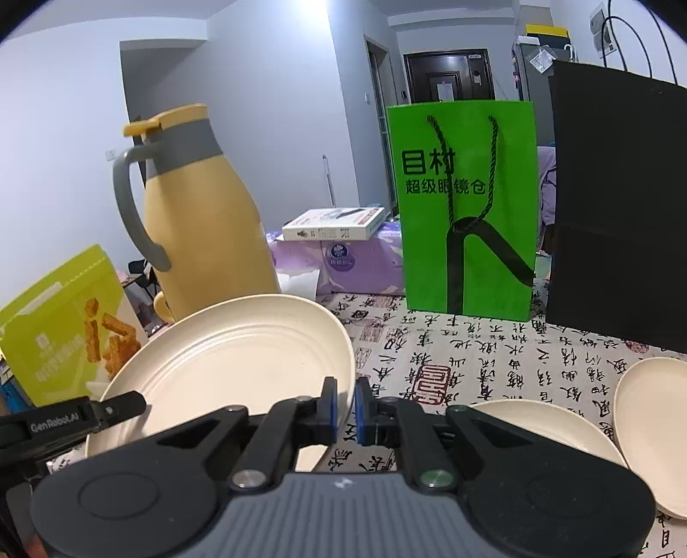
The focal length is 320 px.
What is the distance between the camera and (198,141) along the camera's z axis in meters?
0.27

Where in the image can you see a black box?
(618, 206)

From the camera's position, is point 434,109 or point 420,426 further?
point 434,109

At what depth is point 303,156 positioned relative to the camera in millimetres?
2641

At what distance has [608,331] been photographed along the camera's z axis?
0.31 meters

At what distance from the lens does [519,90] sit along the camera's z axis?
203.3 cm

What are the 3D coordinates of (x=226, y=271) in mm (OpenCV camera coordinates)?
(-122, -39, 314)

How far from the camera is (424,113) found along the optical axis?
12.18 inches

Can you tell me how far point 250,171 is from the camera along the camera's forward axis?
2921mm

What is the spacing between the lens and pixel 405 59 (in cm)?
351.0

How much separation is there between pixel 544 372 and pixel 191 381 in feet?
1.13

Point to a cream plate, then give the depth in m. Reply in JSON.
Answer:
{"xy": [241, 360], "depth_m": 0.214}

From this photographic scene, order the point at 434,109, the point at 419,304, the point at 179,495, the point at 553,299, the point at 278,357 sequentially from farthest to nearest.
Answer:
the point at 419,304 > the point at 553,299 > the point at 434,109 > the point at 278,357 > the point at 179,495

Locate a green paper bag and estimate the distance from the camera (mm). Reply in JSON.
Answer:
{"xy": [467, 206], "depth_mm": 345}

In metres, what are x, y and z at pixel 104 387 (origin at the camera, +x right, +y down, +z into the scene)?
(-0.327, 0.106, 0.335)

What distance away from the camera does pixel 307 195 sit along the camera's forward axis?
2.84 m

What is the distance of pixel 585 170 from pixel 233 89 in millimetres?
3310

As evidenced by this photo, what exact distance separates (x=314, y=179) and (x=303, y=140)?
38.4 cm

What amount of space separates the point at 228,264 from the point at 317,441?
262 mm

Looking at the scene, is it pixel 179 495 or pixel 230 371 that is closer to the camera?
pixel 179 495
